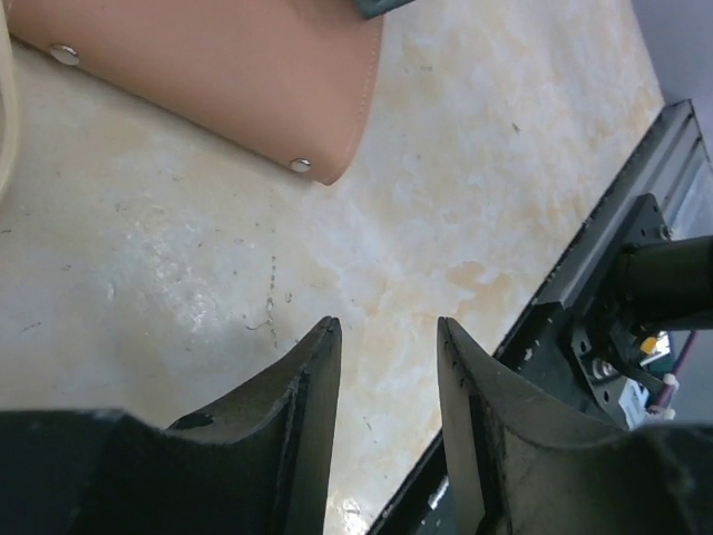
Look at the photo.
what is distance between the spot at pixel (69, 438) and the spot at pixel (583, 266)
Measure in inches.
12.8 inches
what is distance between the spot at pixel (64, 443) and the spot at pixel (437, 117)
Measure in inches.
9.2 inches
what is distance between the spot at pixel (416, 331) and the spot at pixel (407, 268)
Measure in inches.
1.1 inches
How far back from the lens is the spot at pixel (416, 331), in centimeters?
21.5 centimeters
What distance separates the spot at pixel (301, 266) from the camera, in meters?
0.183 meters
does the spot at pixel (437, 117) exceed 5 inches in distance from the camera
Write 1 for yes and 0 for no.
1
